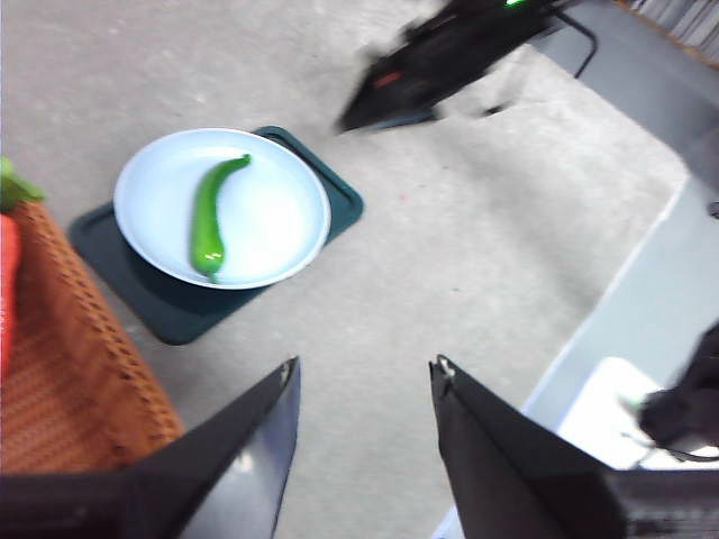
Measured in 3D, the distance from the point at 34,228 to the plate located at 276,224 is 21.5 cm.
Seen from the camera, the plate located at 276,224 lies at a depth of 54.0 cm.
Along the camera's viewing axis, the point at 612,459 is 48.9 cm out.
